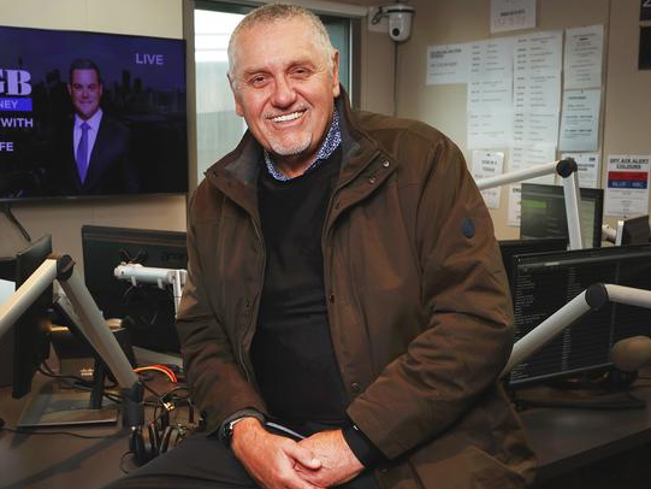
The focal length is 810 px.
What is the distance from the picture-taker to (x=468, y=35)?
4939mm

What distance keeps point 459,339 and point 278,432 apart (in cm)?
41

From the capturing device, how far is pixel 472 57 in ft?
16.2

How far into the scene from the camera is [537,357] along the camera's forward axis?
203 centimetres

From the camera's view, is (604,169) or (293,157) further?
(604,169)

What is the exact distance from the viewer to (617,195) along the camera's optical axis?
168 inches

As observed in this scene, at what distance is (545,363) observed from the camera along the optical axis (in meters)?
2.05

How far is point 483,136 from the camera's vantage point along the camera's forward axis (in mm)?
4923

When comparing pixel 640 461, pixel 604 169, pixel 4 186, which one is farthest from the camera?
pixel 604 169

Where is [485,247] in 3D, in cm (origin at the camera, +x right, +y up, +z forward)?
(29, -1, 150)

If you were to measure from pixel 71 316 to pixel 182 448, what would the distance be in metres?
0.46

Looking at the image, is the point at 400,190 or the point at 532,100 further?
the point at 532,100

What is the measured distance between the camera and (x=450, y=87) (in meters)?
5.09

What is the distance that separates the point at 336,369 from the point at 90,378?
0.89 metres

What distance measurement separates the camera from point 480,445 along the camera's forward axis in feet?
4.86

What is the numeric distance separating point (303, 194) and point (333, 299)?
0.85ft

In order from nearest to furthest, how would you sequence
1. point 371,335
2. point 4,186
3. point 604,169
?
point 371,335 < point 4,186 < point 604,169

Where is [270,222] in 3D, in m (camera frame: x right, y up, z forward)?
(-0.12, 0.05, 1.68)

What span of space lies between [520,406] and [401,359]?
2.19 ft

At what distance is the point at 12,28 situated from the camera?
11.5 ft

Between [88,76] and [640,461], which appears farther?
[88,76]

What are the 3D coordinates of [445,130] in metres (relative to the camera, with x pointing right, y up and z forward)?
(0.76, 0.72, 5.13)

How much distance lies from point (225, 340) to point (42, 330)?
458 mm
